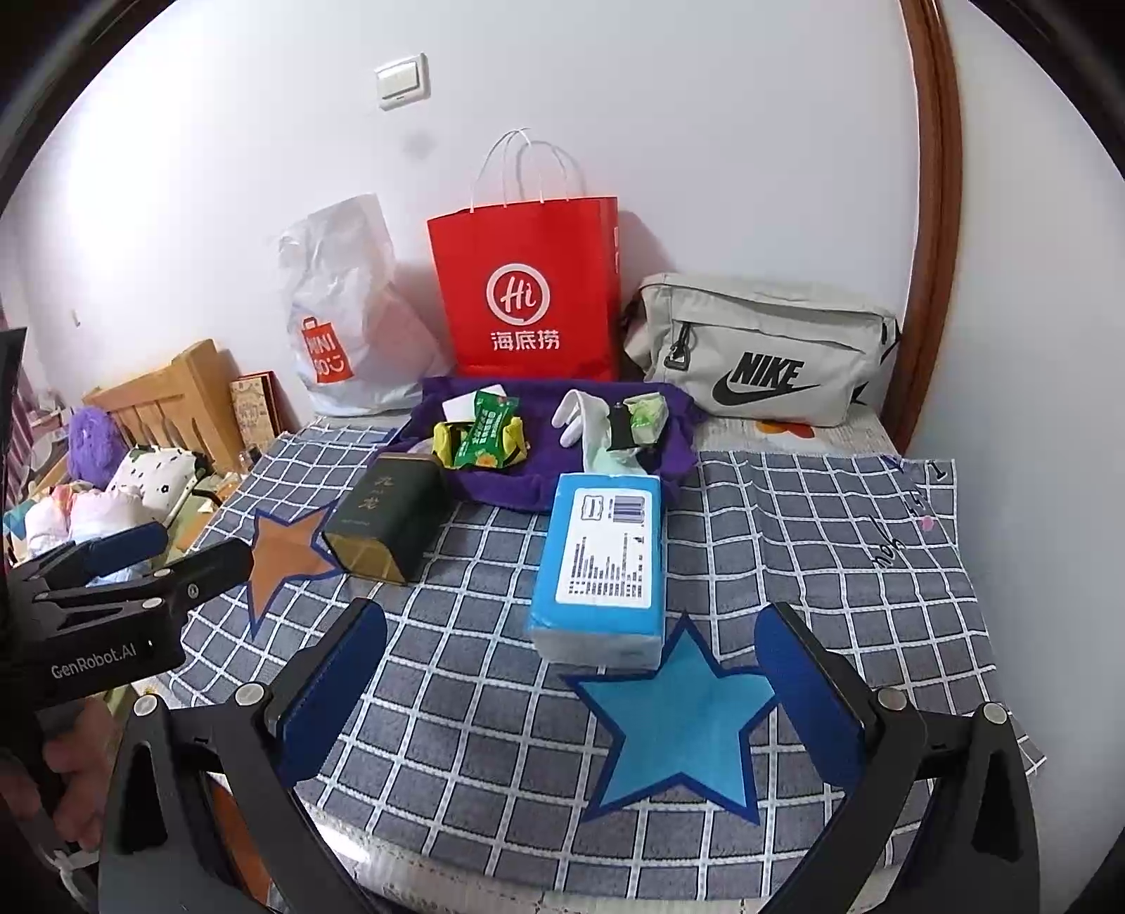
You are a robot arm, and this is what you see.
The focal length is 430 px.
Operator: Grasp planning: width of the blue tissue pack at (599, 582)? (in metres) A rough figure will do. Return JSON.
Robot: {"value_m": 0.09}
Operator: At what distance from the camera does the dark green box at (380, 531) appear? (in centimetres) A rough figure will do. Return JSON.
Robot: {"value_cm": 33}
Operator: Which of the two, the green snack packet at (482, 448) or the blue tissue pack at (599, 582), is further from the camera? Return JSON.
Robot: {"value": "green snack packet"}
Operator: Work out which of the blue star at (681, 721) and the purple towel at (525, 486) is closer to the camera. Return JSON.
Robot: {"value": "blue star"}
